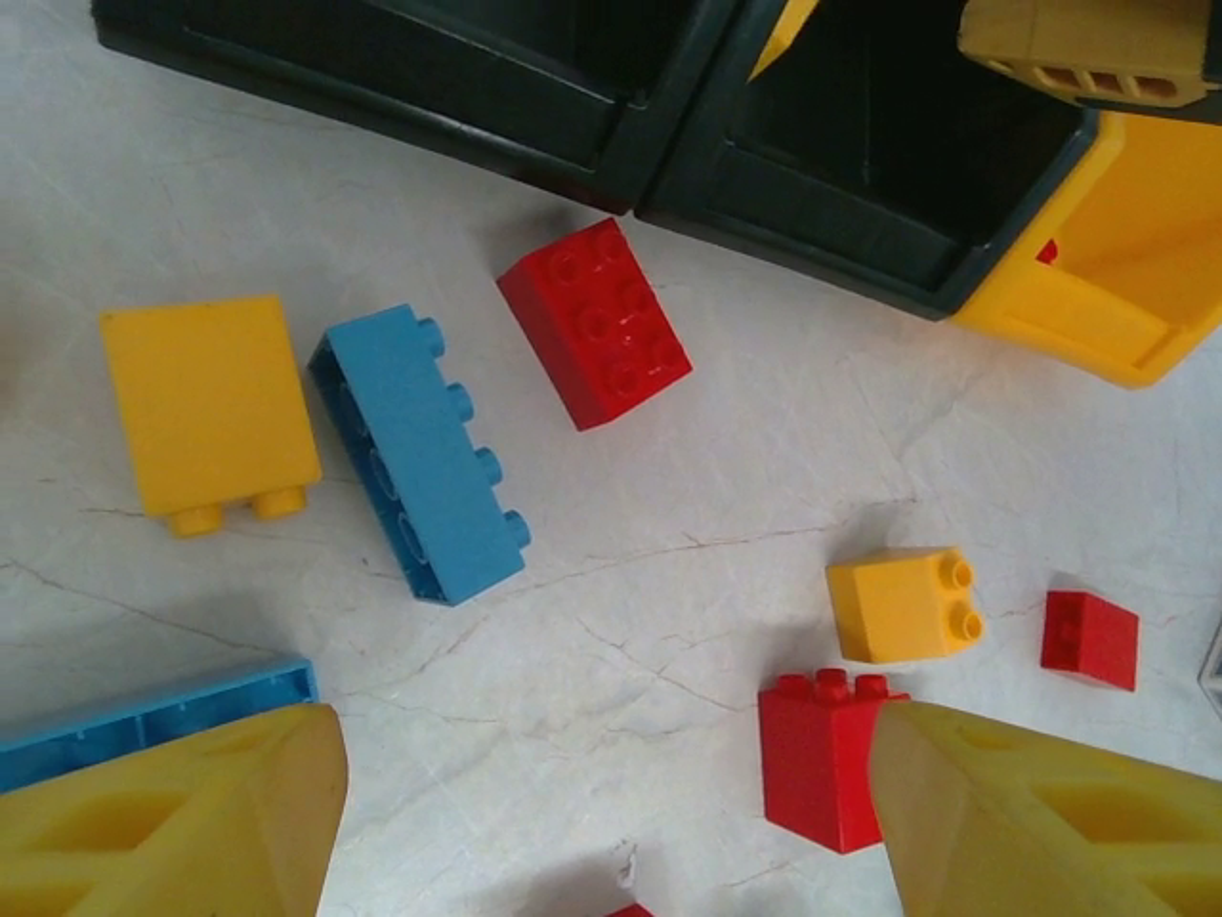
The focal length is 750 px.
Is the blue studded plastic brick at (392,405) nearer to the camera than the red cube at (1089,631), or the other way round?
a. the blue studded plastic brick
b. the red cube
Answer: a. the blue studded plastic brick
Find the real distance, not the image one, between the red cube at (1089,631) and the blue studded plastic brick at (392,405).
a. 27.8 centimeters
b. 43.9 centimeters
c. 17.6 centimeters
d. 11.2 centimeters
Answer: a. 27.8 centimeters
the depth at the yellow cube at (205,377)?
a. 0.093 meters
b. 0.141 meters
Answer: b. 0.141 meters
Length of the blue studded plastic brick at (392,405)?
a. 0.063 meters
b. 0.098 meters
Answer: a. 0.063 meters
